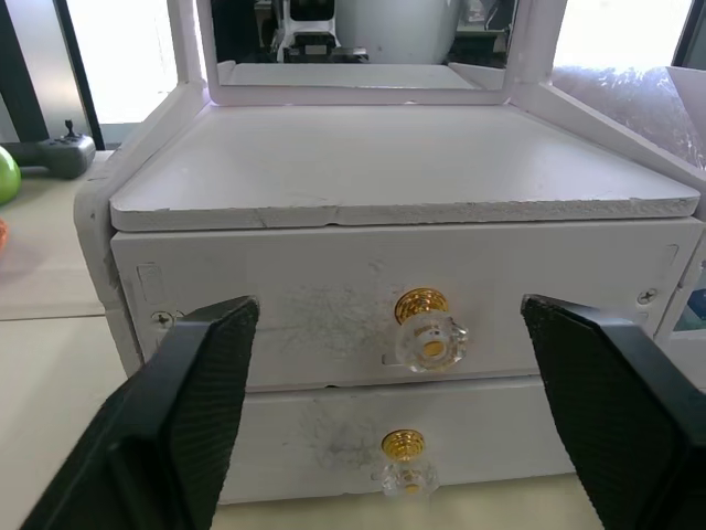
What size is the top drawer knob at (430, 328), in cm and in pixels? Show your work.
True size ≈ 2.1 cm
Edge pixels: (430, 289), (432, 370)
Apparent size = √((432 − 430)² + (370 − 289)²) = 81 px
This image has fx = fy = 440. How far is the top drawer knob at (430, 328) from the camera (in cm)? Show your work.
Depth = focal length × true size / apparent size = 440 × 2.1 / 81 = 11.4 cm
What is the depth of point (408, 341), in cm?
11.3
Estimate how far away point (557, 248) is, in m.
0.111
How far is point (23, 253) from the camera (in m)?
0.334
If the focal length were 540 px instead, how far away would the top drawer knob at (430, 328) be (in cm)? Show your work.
Depth = focal length × true size / apparent size = 540 × 2.1 / 81 = 14.0 cm
